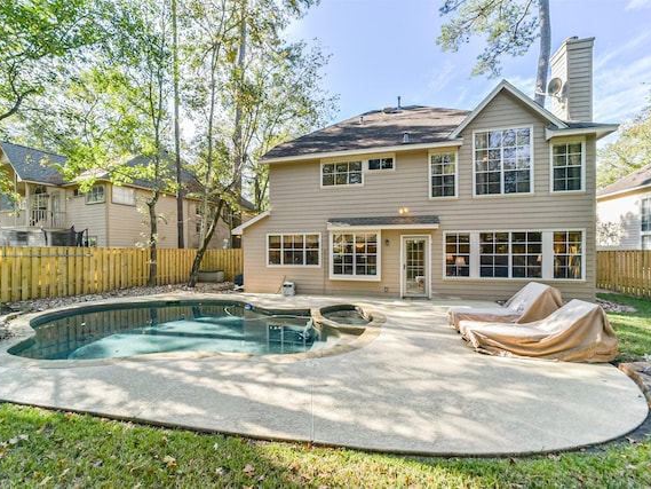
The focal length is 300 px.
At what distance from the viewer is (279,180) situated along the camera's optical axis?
11.6 metres

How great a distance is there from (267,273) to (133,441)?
30.3 ft

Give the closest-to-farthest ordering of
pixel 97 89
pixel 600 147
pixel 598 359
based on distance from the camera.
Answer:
pixel 598 359 < pixel 97 89 < pixel 600 147

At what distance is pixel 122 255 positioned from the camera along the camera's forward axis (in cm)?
1221

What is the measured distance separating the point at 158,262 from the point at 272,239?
6.30 metres

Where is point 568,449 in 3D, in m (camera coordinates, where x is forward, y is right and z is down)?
(2.53, 1.99, 1.69)

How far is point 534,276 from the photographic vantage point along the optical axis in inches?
370

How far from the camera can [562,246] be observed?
9.31 m

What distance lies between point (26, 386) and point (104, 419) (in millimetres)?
1576

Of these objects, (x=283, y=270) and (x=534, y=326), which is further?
(x=283, y=270)

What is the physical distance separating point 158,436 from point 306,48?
649 inches

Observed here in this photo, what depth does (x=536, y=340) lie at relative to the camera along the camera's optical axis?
479 cm

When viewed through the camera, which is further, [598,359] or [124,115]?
[124,115]

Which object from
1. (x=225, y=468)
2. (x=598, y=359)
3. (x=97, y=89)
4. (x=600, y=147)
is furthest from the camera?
(x=600, y=147)

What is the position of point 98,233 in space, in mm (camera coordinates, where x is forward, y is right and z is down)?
(15243, -12089, -606)

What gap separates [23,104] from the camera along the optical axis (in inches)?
341

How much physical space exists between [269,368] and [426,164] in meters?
8.70

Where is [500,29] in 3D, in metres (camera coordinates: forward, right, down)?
(12.57, 7.19, -8.89)

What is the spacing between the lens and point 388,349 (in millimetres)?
5015

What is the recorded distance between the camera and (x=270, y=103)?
15.6 meters

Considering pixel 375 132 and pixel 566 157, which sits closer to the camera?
pixel 566 157

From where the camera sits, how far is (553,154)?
937cm

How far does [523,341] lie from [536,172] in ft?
22.4
